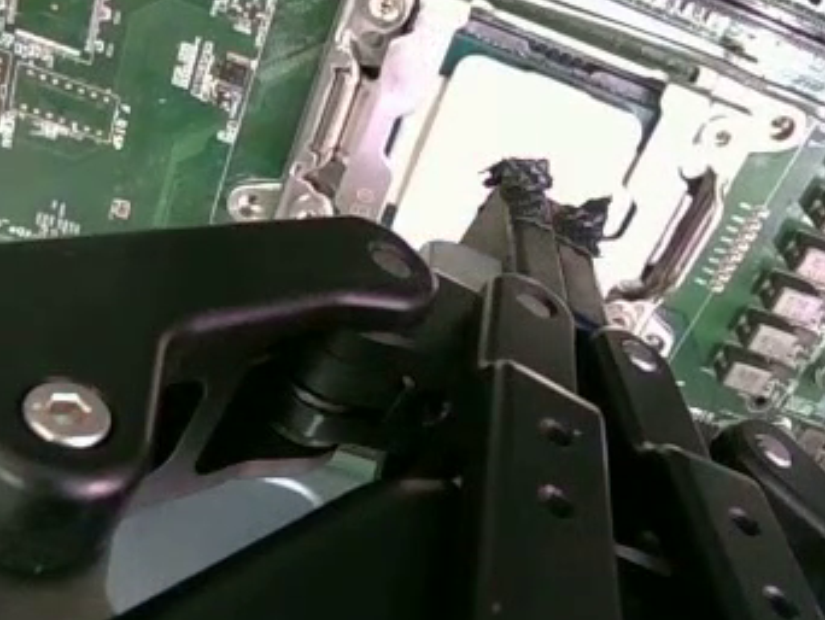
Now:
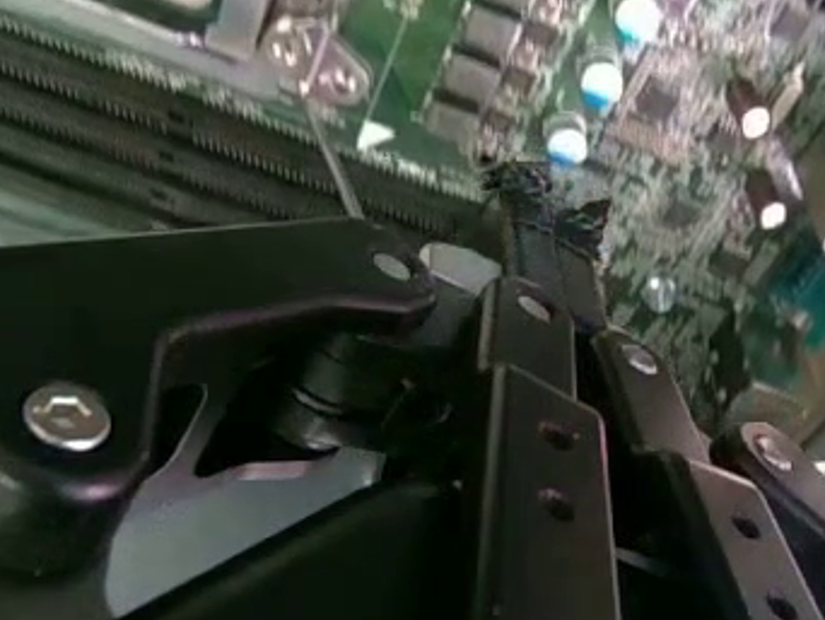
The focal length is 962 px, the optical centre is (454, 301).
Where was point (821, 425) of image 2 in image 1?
out of view
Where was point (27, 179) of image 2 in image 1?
hidden
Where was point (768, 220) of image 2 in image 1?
out of view
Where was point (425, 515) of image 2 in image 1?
on the gripper
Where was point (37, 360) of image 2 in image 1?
on the gripper
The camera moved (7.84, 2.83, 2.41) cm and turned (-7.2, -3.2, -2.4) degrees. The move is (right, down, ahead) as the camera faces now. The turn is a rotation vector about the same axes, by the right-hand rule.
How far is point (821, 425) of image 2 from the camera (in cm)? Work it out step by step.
In image 1: out of view, so can't triangulate
Estimated depth ≈ 19.9 cm
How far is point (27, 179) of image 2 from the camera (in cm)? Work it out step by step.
In image 1: hidden, so can't triangulate
Estimated depth ≈ 21.0 cm
